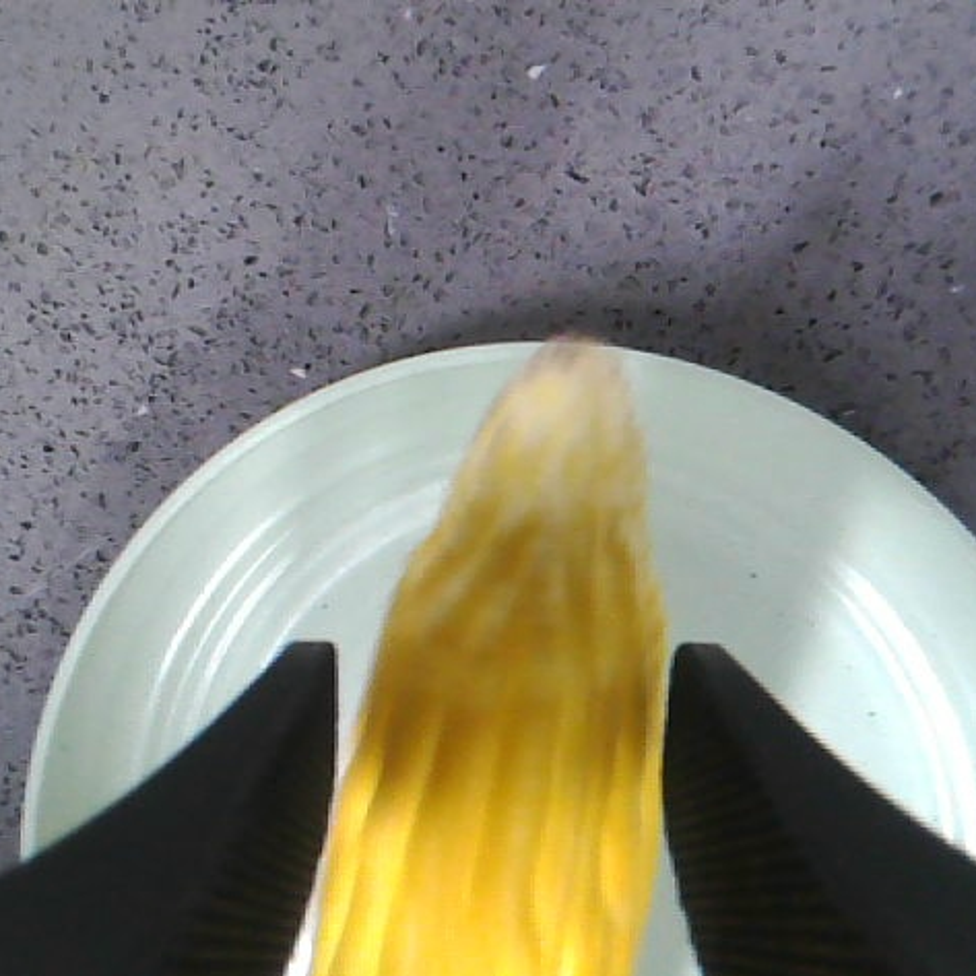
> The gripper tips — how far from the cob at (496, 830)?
I estimate 12 millimeters.
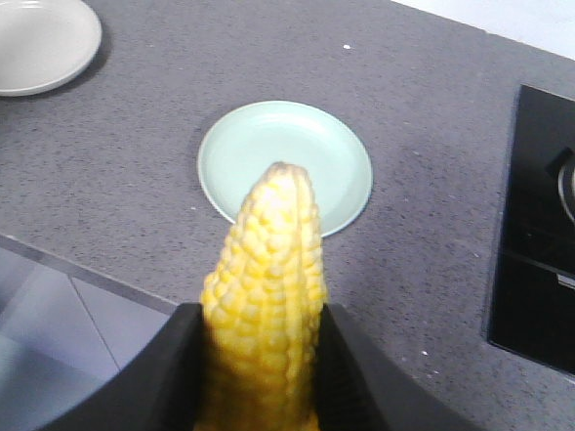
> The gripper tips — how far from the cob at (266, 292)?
I estimate 22 millimeters.
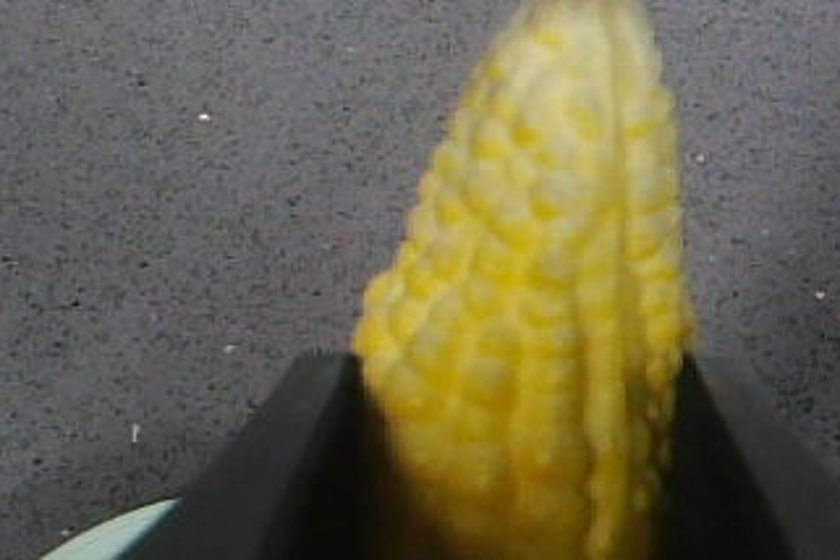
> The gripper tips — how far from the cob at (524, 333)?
I estimate 23 millimeters.
